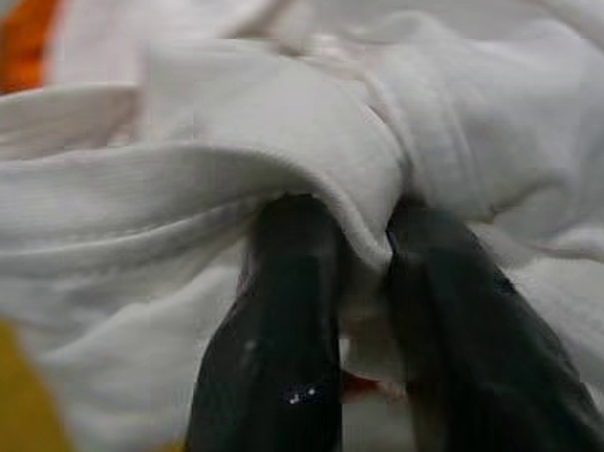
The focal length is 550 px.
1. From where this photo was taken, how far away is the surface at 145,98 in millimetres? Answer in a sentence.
Seen from the camera, the surface at 145,98 lies at a depth of 119 mm.
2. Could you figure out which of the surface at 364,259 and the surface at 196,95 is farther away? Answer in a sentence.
Given the surface at 364,259 and the surface at 196,95, the farther one from the lens is the surface at 196,95.
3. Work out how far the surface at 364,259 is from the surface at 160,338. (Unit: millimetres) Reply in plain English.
Straight-line distance, the surface at 364,259 to the surface at 160,338: 38 mm.
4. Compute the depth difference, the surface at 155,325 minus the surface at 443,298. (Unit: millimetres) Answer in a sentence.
The surface at 155,325 is farther from the camera than the surface at 443,298 by 28 mm.
